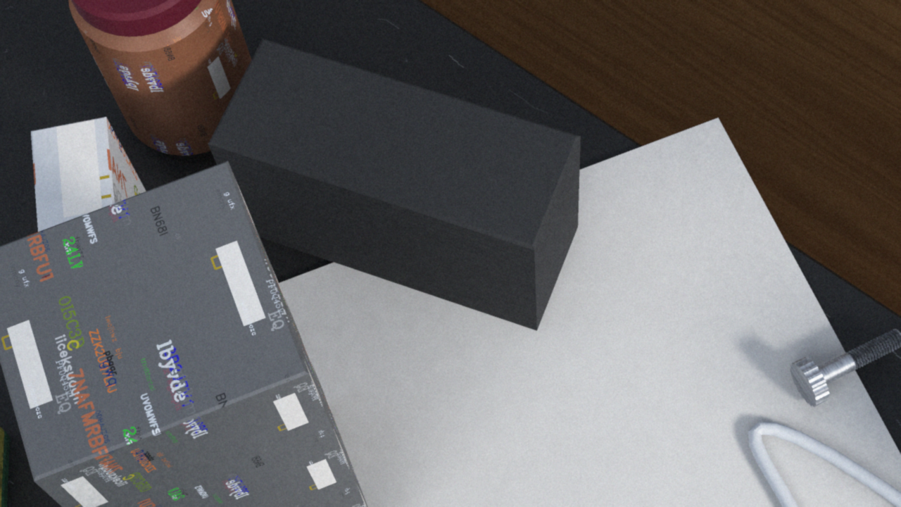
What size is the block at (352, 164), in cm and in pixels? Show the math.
Actual size ≈ 15.2 cm
Endpoints: (220, 120), (573, 238)
Size in the image = √((573 − 220)² + (238 − 120)²) = 372 px
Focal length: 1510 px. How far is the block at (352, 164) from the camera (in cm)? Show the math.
Distance = focal length × actual size ÷ size in the image = 1510 × 15.2 ÷ 372 = 61.7 cm
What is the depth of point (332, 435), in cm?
45.1
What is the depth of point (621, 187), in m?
0.653
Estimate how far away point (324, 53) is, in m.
0.694
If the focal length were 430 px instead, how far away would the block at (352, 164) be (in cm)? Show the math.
Distance = focal length × actual size ÷ size in the image = 430 × 15.2 ÷ 372 = 17.6 cm
